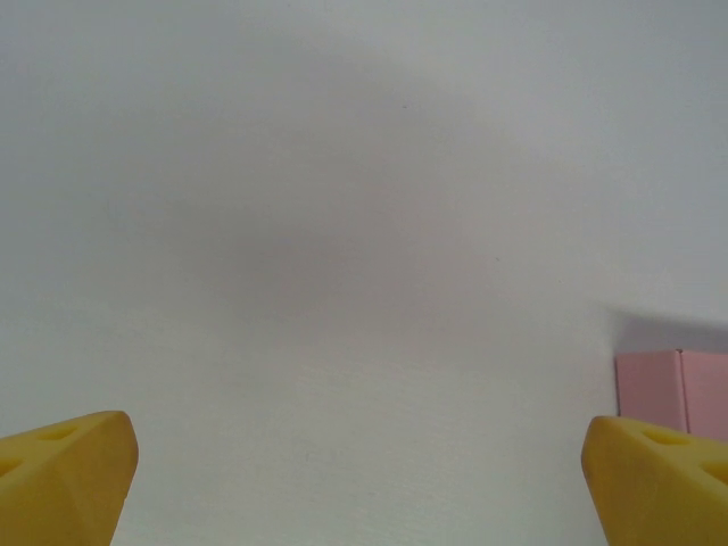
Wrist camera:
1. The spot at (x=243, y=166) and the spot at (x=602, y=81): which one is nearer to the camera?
spot at (x=243, y=166)
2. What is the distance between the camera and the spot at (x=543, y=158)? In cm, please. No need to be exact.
29
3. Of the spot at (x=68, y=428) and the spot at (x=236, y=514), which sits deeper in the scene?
spot at (x=236, y=514)
